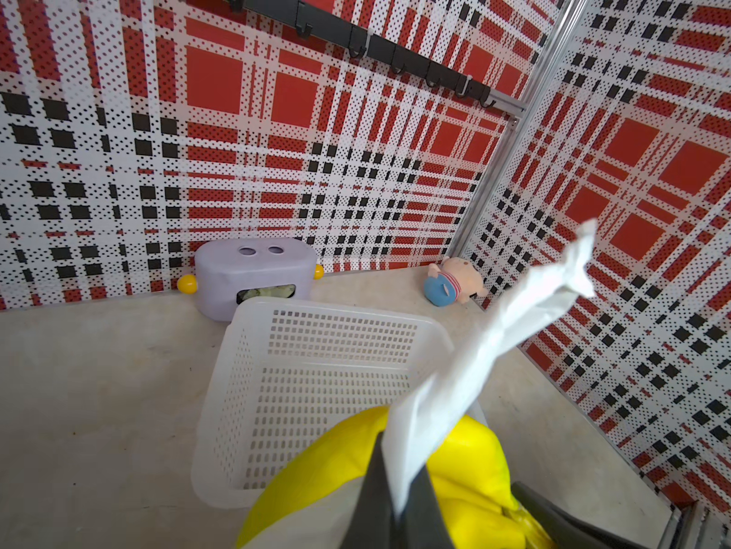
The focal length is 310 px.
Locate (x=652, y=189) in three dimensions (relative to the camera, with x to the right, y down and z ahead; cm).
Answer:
(57.2, -15.9, 55.8)

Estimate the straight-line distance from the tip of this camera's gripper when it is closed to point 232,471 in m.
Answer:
0.39

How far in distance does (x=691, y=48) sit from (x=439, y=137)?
467 mm

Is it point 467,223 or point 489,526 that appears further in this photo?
point 467,223

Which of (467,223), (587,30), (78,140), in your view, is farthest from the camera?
(467,223)

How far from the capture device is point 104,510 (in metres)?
0.35

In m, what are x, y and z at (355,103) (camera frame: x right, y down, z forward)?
(-0.015, -0.295, 0.568)

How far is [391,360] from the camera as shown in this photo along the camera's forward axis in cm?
58.3

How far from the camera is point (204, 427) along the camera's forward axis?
0.34m

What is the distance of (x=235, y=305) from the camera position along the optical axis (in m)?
0.55

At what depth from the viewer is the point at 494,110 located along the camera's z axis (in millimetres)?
719

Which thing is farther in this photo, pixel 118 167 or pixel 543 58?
pixel 543 58

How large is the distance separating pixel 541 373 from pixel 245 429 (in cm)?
63.9

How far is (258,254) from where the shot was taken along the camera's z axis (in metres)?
0.56

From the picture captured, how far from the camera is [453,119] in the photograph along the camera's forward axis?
26.94 inches

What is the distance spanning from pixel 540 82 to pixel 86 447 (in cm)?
101.4

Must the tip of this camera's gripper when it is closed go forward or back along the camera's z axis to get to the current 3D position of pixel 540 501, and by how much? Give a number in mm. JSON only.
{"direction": "forward", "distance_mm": 71}

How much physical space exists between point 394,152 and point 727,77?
0.59 m

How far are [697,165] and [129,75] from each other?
90.3 centimetres

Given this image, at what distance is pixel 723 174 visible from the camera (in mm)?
476

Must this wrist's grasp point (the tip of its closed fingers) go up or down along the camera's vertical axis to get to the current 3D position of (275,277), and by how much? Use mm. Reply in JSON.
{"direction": "up", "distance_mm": 44}

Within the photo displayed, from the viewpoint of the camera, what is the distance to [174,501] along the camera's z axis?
0.37 m

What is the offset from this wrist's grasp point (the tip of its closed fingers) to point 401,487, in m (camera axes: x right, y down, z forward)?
(-0.001, -0.004, -0.025)

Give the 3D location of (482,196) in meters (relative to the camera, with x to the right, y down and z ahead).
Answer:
(0.344, -0.212, 0.866)

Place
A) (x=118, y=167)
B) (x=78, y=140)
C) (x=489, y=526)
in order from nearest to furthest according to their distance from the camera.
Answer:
(x=489, y=526), (x=78, y=140), (x=118, y=167)

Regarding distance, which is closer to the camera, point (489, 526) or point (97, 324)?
point (489, 526)

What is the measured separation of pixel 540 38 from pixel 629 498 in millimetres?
888
